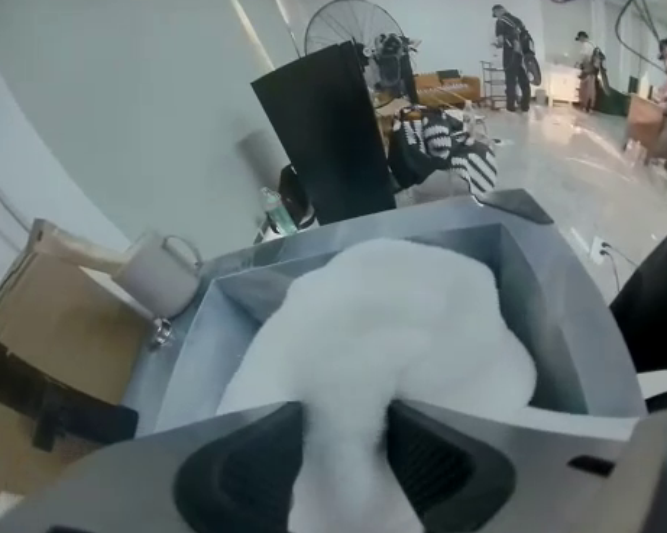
distance from camera to the surface at <204, 326> (mm): 238
lens-to-black panel at <334, 138> distance (mm): 863
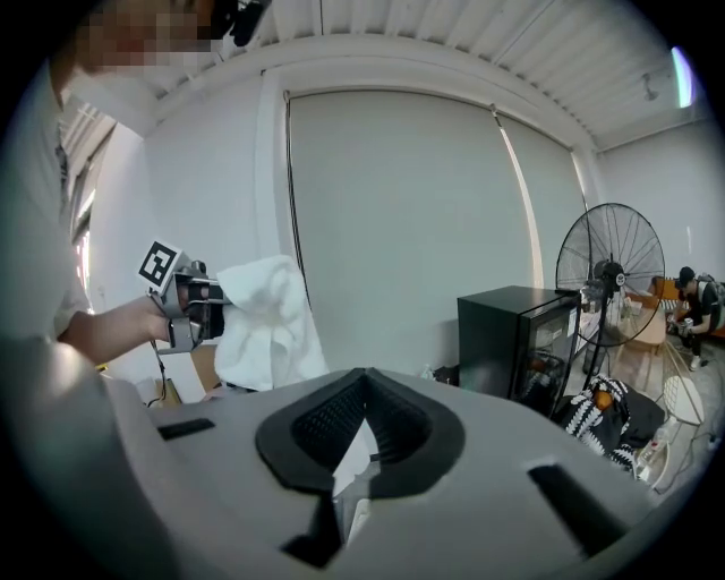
distance from camera to the cabinet at <510, 339> (mm): 457
lens-to-surface at <461, 332> distance (mm): 771
